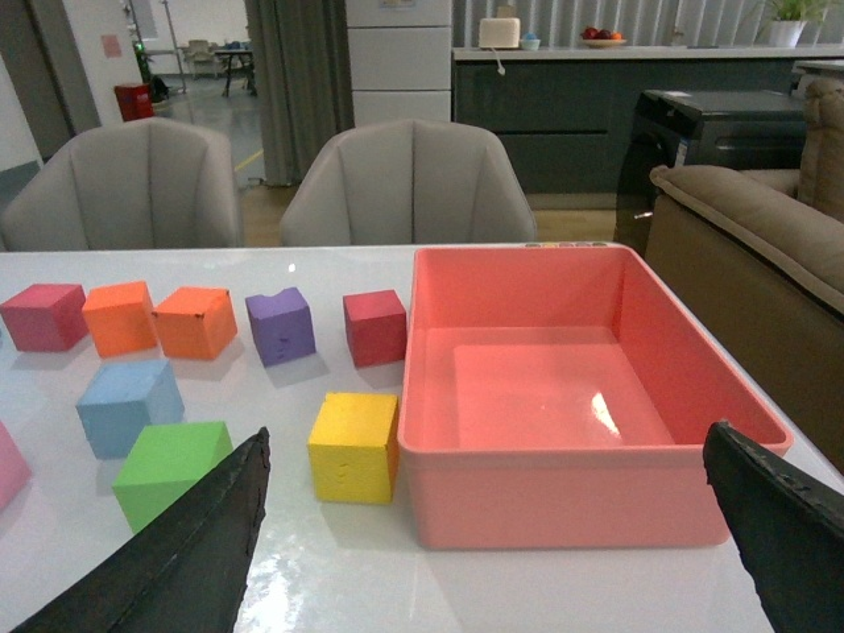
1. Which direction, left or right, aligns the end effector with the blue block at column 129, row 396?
left
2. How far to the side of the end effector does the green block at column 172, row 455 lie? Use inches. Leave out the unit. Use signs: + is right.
-7
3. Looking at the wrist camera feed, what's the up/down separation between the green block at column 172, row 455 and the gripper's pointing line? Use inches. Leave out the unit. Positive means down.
8
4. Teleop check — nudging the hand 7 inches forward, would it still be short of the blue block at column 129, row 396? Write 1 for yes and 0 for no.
1
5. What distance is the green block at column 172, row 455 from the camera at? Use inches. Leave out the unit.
15
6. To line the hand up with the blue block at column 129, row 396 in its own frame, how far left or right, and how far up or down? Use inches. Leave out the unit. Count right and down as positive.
(-10, 8)
